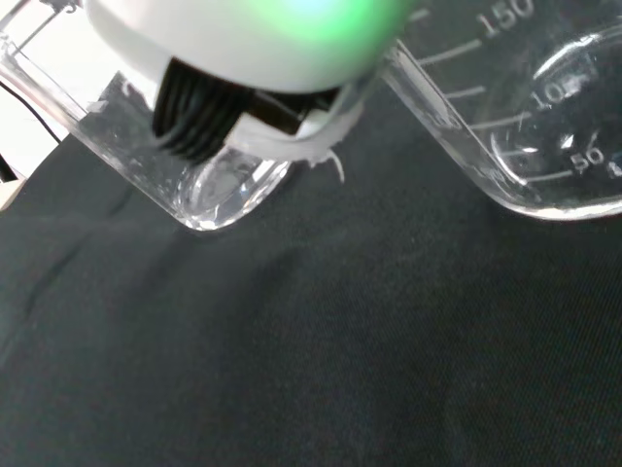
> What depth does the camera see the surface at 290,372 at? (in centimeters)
15.3 centimeters
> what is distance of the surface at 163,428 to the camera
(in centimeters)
17.1 centimeters
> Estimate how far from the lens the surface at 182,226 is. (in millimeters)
250 millimeters
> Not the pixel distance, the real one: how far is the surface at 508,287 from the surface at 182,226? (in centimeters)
15.6 centimeters
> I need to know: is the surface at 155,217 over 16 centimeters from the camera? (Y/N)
Y
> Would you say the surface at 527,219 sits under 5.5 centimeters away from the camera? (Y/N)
N
